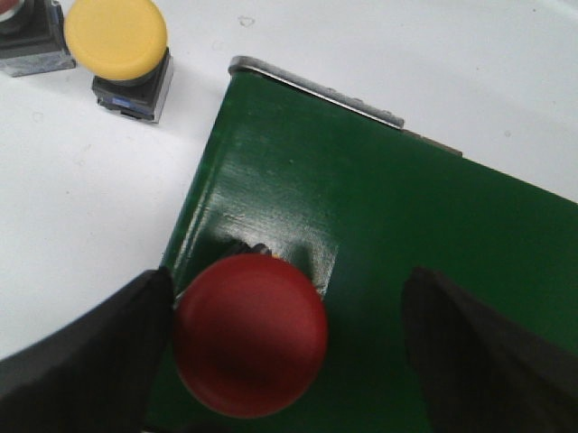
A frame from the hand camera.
With the round red button cap at (250,334) set to zero depth, the white table at (82,208) sits at 12 cm.
distance from the round red button cap at (250,334) to the yellow-capped button at (123,50) is roughly 12 cm
The segment joining the point at (129,15) and the white table at (82,208) has a length of 11 cm.
The camera is separated from the yellow-capped button at (123,50) by 18 cm.
